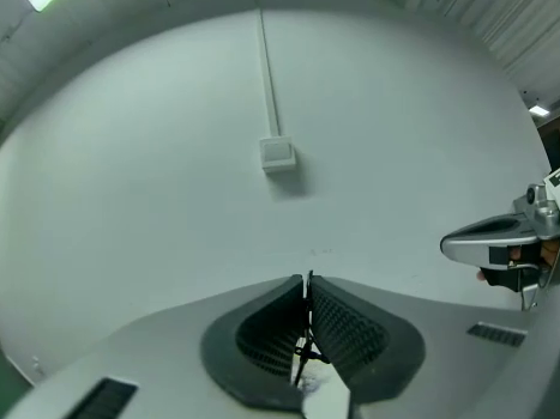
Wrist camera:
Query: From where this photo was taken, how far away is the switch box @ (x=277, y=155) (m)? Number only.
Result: 0.441
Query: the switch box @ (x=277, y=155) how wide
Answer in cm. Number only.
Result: 8.7
